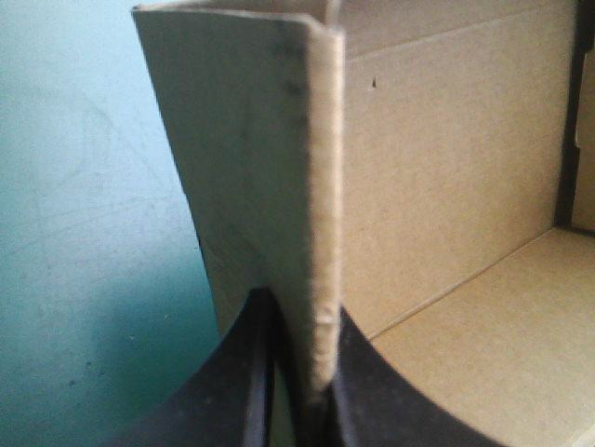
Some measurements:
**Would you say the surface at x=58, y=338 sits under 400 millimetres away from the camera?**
yes

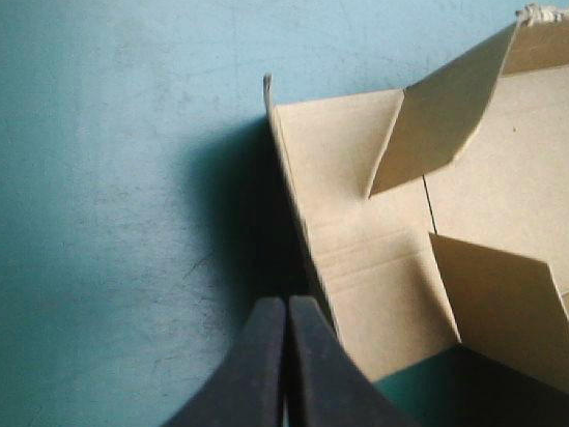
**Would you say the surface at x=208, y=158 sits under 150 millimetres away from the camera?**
no

